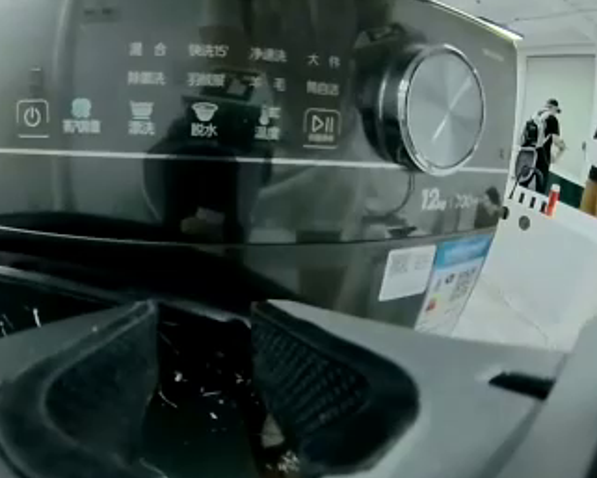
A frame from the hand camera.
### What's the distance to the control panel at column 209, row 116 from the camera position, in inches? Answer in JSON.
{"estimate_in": 4.5}

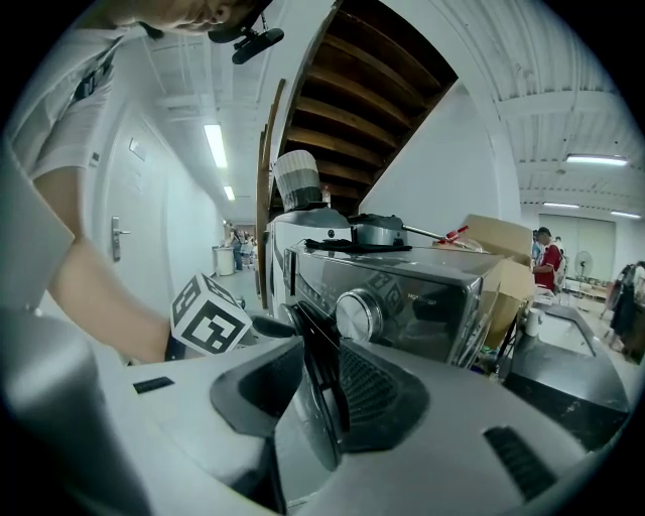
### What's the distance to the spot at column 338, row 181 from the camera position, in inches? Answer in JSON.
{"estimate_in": 69.1}

